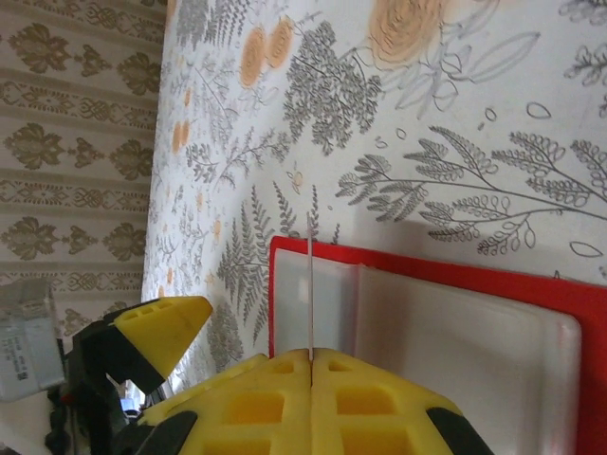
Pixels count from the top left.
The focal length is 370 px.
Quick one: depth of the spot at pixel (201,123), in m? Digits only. 0.352
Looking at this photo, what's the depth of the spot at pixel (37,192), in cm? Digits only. 56.3
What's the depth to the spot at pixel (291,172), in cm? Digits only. 20.2
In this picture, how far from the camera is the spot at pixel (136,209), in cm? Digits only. 63.9
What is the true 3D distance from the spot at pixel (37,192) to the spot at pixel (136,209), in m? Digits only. 0.143
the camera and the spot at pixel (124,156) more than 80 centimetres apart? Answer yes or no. no
